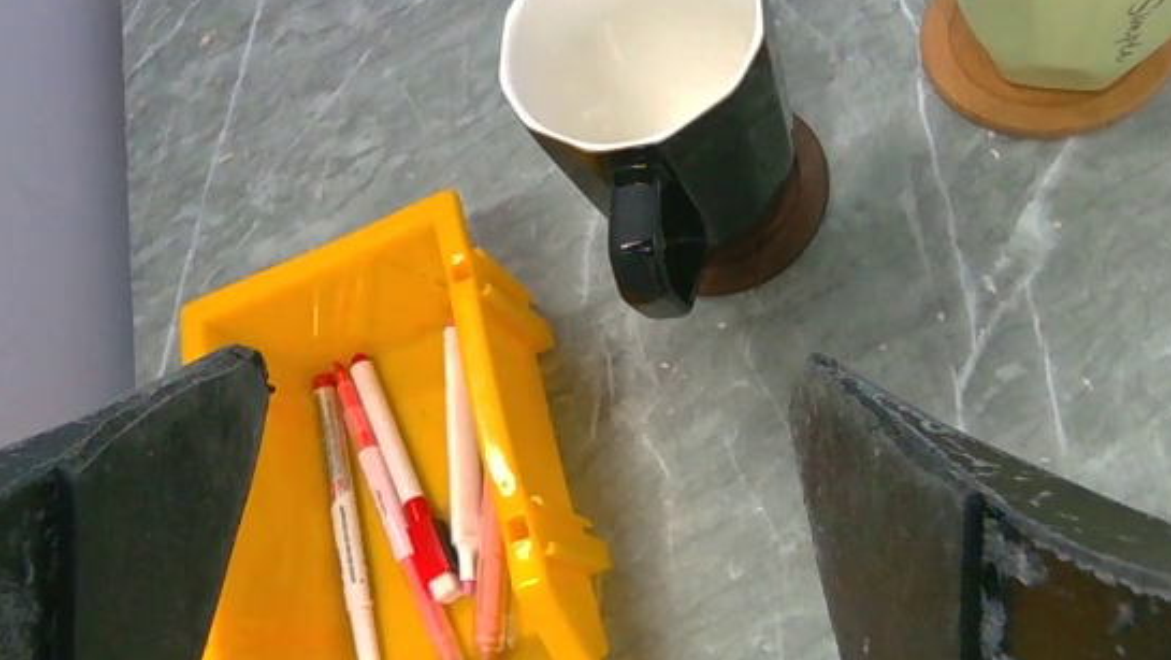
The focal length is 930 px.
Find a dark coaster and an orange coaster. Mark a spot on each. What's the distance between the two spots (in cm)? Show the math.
Dark coaster: pixel (789, 198), depth ≈ 34.2 cm
Orange coaster: pixel (993, 89), depth ≈ 34.5 cm
Difference across the image ≈ 8.8 cm
Depth difference = 34.5 - 34.2 = 0.3 cm
Total distance = sqrt(difference across the image^2 + depth difference^2) = sqrt(8.8^2 + 0.3^2) = 8.8 cm
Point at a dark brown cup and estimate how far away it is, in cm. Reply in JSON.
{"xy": [641, 76], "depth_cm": 31.1}
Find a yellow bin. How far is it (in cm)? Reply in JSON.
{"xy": [295, 336], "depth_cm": 37.1}
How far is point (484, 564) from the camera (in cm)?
34.0
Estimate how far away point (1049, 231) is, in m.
0.33
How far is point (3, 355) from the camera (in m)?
0.41
